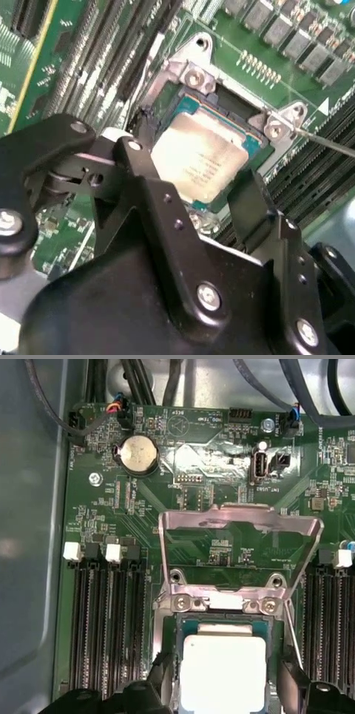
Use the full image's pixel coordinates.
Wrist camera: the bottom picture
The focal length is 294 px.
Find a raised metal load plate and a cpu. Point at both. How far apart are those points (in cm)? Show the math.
Raised metal load plate: pixel (238, 517), depth ≈ 16.3 cm
Cpu: pixel (223, 665), depth ≈ 14.8 cm
Gap across the image ≈ 7.7 cm
Depth gap = 16.3 − 14.8 = 1.5 cm
Straight-line distance = √(gap across the image² + depth gap²) = √(7.7² + 1.5²) = 7.8 cm
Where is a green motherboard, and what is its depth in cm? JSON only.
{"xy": [194, 485], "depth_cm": 16.3}
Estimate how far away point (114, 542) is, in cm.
16.0
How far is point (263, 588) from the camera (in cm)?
15.8
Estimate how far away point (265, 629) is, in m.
0.155
